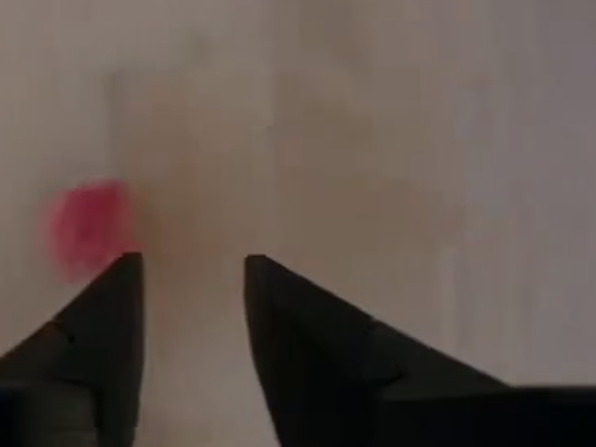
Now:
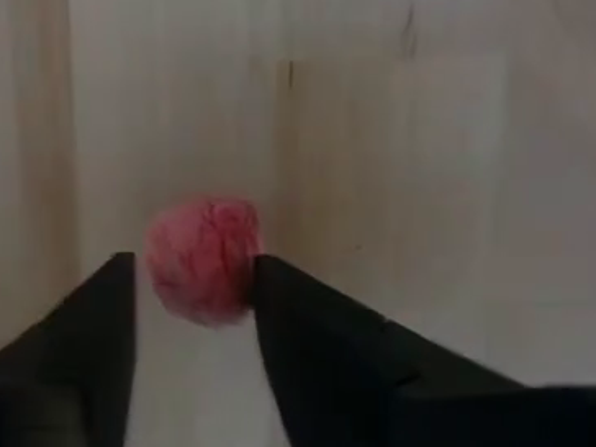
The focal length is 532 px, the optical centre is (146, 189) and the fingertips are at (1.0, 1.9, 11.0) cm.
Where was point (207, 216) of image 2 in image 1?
[81, 197]
